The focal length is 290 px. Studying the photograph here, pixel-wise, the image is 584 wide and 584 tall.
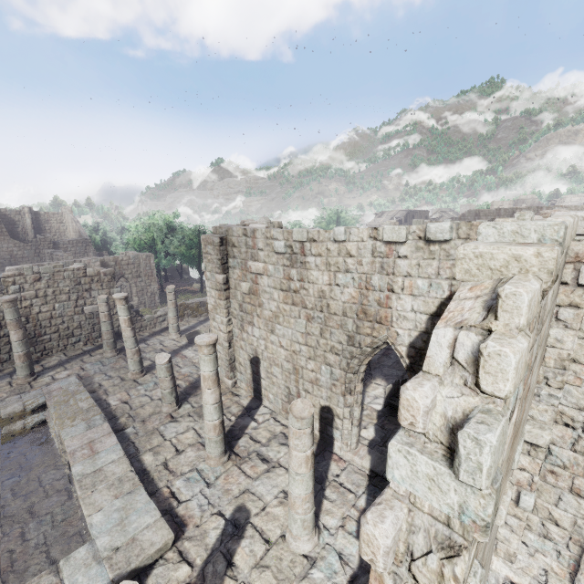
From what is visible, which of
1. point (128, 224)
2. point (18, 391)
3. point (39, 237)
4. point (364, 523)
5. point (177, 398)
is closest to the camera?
point (364, 523)

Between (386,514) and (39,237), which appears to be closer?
(386,514)

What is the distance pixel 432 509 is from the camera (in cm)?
217

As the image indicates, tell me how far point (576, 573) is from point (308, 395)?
21.9 ft

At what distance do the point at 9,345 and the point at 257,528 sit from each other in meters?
15.9

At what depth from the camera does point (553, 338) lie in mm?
4906

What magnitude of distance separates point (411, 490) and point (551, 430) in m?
4.66

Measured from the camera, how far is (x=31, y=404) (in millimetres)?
11203

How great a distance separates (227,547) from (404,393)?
6.72m

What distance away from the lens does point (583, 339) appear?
4852 millimetres

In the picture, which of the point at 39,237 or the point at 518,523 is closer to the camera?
the point at 518,523

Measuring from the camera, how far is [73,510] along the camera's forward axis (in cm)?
762

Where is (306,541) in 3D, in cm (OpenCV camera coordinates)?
(31, 542, 634)

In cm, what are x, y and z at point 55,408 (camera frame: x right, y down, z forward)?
(-876, 430, 1080)

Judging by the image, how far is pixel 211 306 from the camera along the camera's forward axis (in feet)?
40.8

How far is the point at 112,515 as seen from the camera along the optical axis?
6.89m

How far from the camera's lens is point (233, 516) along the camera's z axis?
714 cm

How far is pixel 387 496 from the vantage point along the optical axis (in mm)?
2352

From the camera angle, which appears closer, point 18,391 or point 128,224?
point 18,391

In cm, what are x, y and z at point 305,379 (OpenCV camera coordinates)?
(44, 291, 976)

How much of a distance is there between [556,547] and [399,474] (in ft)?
21.0

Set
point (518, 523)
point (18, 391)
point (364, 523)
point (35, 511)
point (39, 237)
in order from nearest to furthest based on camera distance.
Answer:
point (364, 523), point (518, 523), point (35, 511), point (18, 391), point (39, 237)

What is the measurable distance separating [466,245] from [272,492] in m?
7.91
